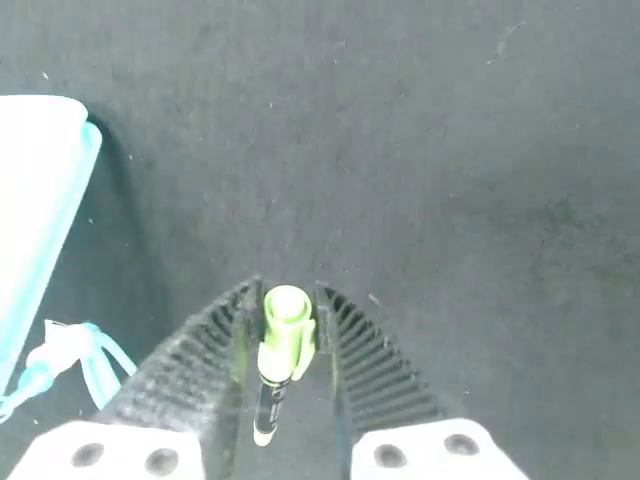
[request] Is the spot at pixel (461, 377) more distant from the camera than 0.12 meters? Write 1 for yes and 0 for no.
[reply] 1
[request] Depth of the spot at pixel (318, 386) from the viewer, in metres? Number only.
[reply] 0.269
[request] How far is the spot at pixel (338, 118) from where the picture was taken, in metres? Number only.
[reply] 0.271
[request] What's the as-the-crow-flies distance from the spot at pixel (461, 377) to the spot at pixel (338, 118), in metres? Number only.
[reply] 0.170
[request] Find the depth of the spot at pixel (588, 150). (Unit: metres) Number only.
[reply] 0.270
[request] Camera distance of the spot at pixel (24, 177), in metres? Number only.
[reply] 0.255
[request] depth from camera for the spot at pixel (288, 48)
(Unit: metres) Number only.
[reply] 0.272
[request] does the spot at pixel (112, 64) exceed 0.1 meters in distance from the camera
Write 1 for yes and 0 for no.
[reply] 1
